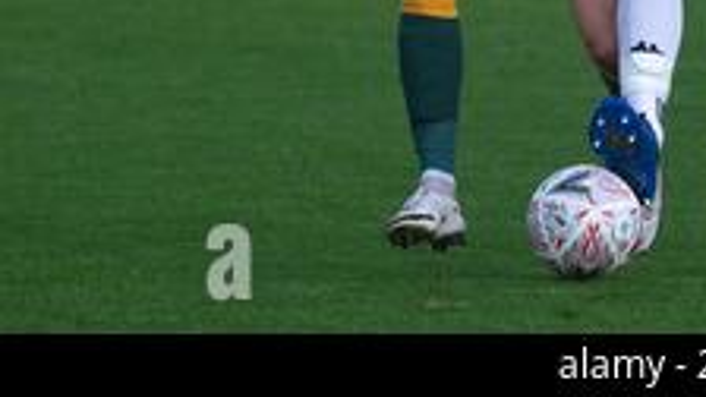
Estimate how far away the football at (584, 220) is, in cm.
1677.3
